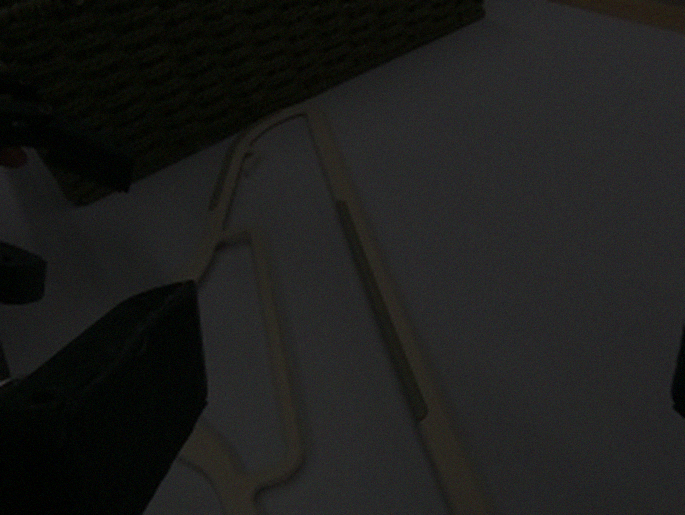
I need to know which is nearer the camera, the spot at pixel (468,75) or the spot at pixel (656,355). The spot at pixel (656,355)
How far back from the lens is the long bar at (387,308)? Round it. 0.25 meters
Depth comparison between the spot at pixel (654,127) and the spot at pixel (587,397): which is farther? The spot at pixel (654,127)
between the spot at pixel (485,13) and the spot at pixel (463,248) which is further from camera The spot at pixel (485,13)
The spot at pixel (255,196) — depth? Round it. 0.35 meters
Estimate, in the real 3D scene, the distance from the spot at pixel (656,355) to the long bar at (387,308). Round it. 0.12 meters
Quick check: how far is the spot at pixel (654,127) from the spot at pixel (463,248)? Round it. 0.16 meters
